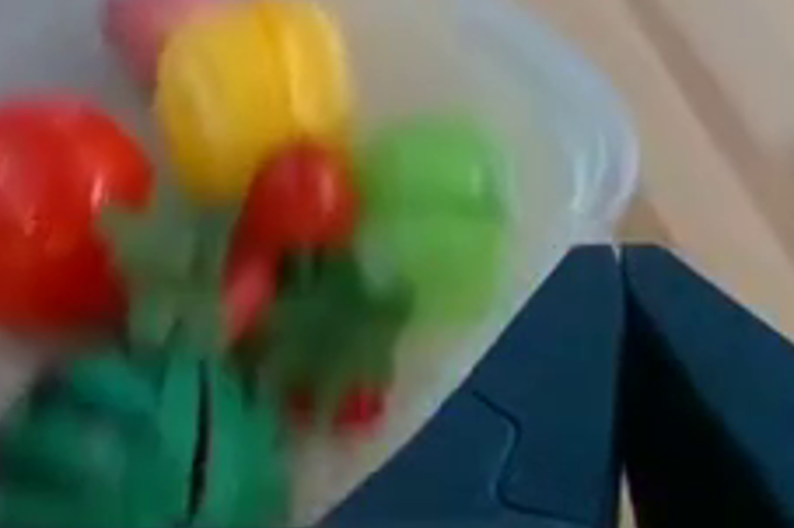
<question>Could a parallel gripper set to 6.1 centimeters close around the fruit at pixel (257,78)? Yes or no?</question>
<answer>yes</answer>
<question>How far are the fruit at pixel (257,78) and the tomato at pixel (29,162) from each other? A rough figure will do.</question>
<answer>A string stretched from the fruit at pixel (257,78) to the tomato at pixel (29,162) would measure 5 centimeters.</answer>
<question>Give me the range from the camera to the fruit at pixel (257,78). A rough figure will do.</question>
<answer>In this image, the depth of the fruit at pixel (257,78) is roughly 26 centimeters.</answer>
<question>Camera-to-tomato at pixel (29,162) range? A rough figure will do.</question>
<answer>Along the camera's viewing axis, the tomato at pixel (29,162) is 25 centimeters out.</answer>
